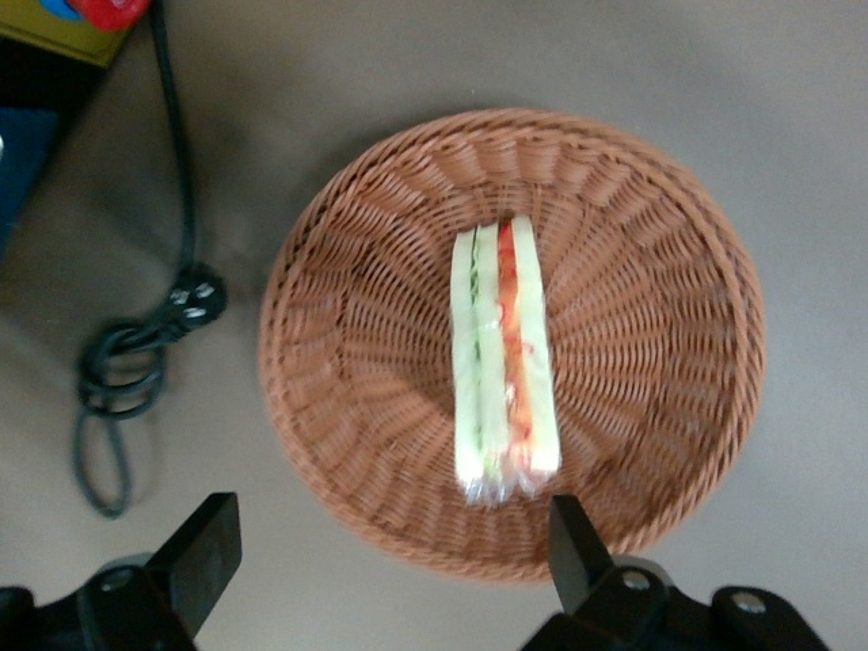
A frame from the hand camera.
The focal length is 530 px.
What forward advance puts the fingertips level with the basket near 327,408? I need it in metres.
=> That'd be 0.189 m.
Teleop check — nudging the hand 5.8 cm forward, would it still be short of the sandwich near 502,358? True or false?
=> True
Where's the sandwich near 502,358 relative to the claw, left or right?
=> Confirmed: right.
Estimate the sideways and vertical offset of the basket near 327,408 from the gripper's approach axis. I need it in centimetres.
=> The gripper should go 6.1 cm left and 3.0 cm down.
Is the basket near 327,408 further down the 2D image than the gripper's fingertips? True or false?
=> False.
